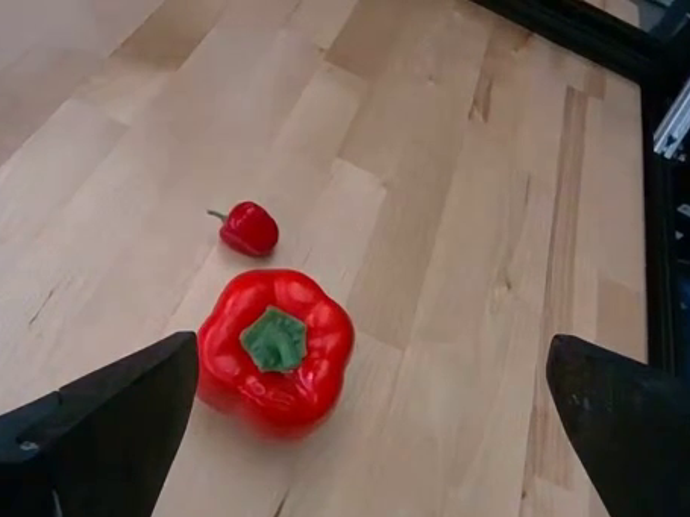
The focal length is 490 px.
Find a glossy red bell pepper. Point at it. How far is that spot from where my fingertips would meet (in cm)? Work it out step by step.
Where the fingertips would meet: pixel (364, 364), depth ≈ 11.0 cm
Glossy red bell pepper: pixel (276, 341), depth ≈ 21.5 cm
Ahead = object depth − fingertip depth = 21.5 − 11.0 = 10.5 cm
Right of the fingertips ≈ -2.8 cm
Down from the fingertips ≈ 0.9 cm
Straight-line distance = √(ahead² + right² + down²) = √(10.5² + (-2.8)² + 0.9²) = 10.9 cm
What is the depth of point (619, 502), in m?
0.08
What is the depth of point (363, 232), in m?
0.35
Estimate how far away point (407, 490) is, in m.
0.28
